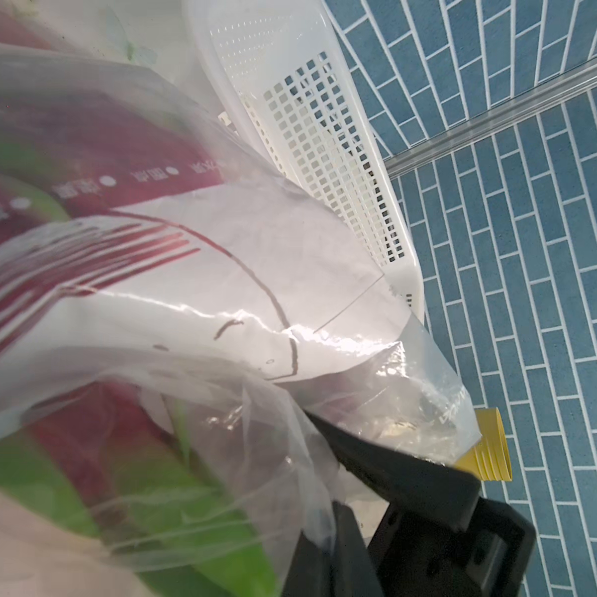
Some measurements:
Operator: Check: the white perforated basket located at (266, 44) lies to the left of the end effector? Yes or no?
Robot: yes
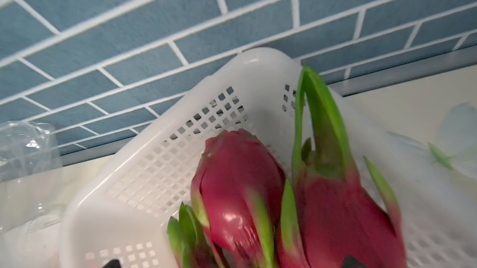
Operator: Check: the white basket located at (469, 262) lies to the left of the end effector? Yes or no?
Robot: no
